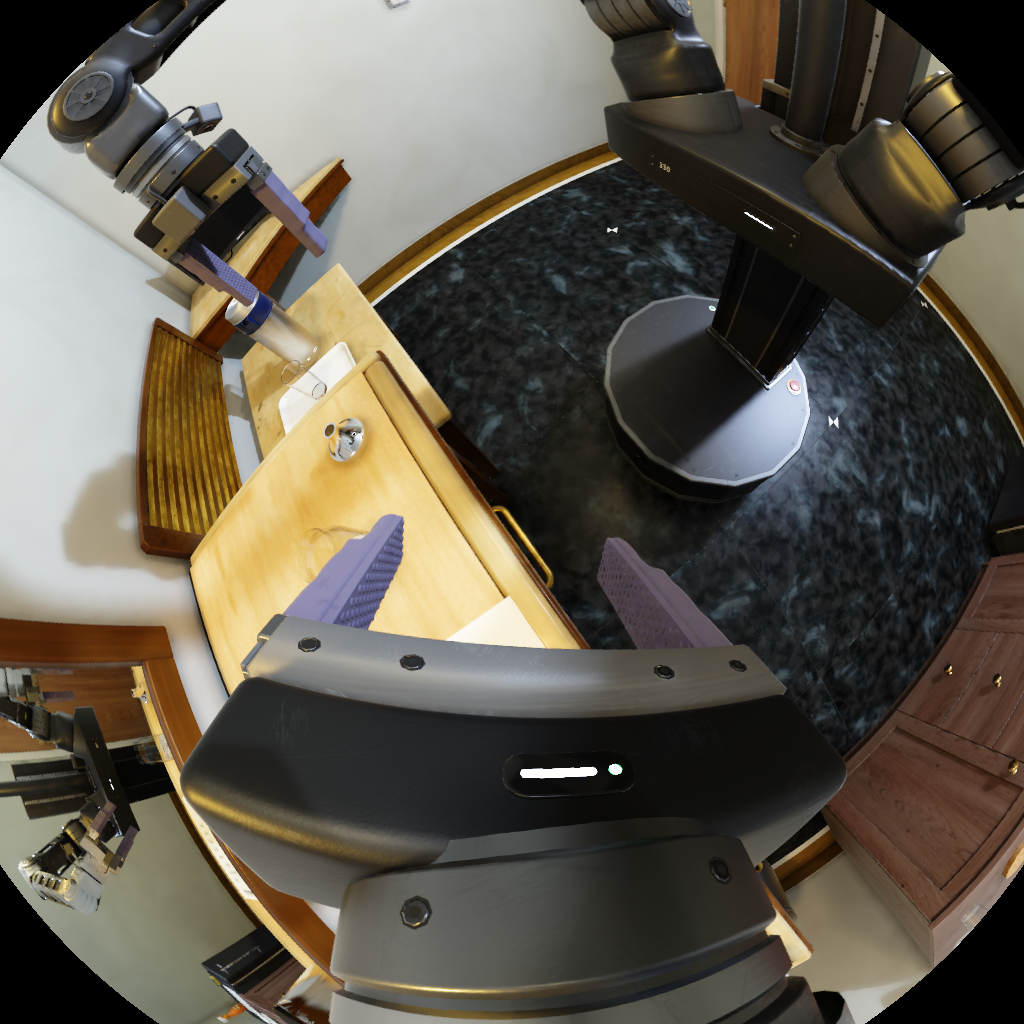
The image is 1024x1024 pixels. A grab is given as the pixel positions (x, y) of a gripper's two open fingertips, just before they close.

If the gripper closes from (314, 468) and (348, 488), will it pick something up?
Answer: No

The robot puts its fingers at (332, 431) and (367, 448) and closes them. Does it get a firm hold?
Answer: Yes

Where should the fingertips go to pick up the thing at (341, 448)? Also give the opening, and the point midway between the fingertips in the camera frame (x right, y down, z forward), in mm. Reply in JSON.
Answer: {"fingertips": [[339, 412], [348, 468]], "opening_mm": 86, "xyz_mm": [-211, -91, 432]}

